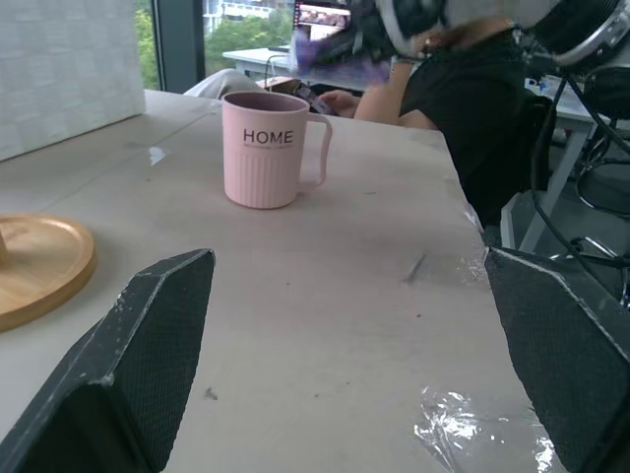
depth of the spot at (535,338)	78 millimeters
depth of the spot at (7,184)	373 millimeters
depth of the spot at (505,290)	93 millimeters
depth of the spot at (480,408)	213 millimeters
